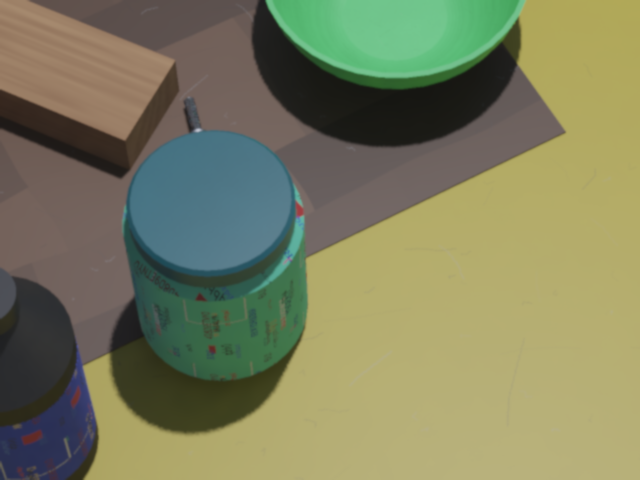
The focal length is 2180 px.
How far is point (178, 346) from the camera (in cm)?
105.2
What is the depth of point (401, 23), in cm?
118.0
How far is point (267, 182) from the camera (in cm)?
100.9
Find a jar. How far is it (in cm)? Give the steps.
Pixel: (217, 254)
Edges: (128, 262), (305, 248)
Size in pixels = sqrt((305 - 128)^2 + (262 - 248)^2) = 178 px
Real size: about 8.3 cm
Distance from the camera = focal length * real size / size in pixels = 2180 * 8.3 / 178 = 101.7 cm
